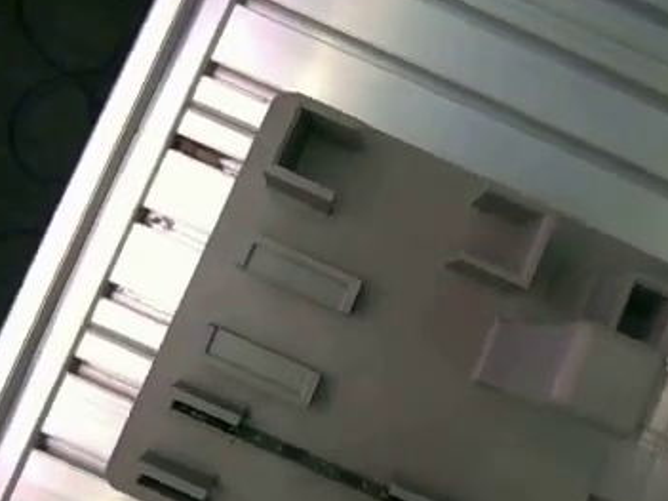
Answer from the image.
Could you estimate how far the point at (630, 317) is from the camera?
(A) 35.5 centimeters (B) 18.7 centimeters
(A) 35.5 centimeters
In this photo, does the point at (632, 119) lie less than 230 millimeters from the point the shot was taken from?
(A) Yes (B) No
(B) No
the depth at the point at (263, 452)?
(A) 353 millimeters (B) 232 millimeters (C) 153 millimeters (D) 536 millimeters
(A) 353 millimeters
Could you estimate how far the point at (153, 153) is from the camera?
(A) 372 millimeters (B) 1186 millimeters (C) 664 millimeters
(A) 372 millimeters
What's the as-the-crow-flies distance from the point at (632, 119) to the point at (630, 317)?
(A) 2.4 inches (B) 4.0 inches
(B) 4.0 inches
